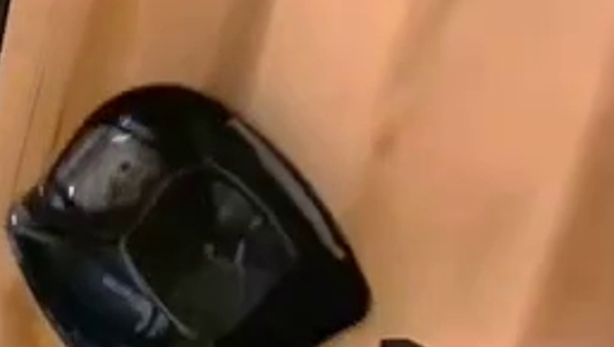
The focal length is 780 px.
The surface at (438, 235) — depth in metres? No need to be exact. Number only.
0.20

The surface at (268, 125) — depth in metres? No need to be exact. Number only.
0.22

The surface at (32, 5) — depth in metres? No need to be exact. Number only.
0.25

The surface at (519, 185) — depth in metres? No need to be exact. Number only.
0.20

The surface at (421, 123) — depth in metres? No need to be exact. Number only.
0.20

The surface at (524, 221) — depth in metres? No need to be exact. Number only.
0.19

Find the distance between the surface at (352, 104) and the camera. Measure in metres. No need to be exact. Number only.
0.21

